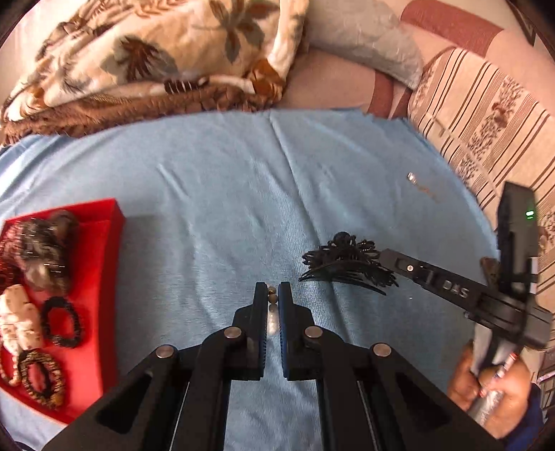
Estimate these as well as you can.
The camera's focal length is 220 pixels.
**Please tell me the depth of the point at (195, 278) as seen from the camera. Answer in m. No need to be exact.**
about 0.20 m

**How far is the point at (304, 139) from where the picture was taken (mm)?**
about 364 mm

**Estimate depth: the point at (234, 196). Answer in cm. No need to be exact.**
about 26 cm

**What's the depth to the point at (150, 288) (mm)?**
about 179 mm

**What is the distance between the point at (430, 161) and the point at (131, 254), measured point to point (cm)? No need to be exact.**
about 62 cm

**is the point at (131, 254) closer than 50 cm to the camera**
yes

